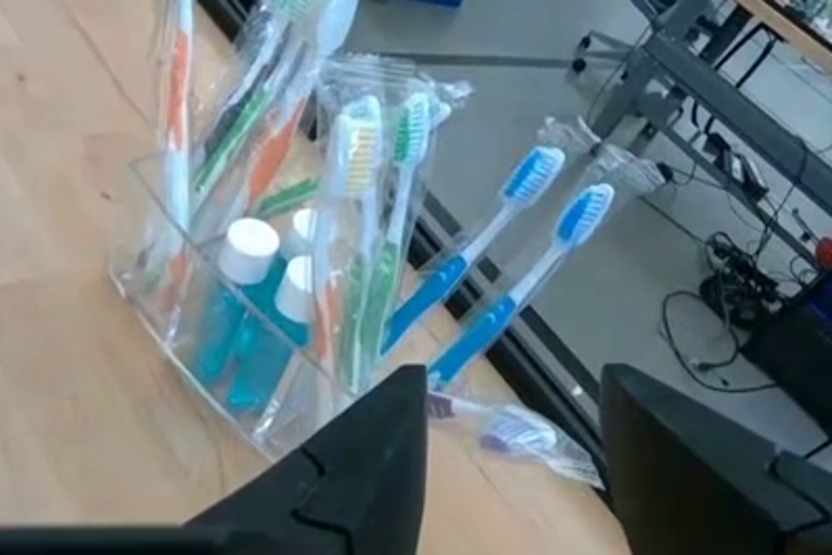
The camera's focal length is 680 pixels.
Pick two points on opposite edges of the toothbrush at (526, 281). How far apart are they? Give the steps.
Real size: about 11.7 cm
Edge pixels: (440, 383), (609, 185)
Apparent size = sqrt((609 - 440)^2 + (383 - 185)^2) = 260 px
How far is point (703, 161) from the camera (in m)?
2.69
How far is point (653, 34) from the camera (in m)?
2.58
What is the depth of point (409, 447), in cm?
8.4
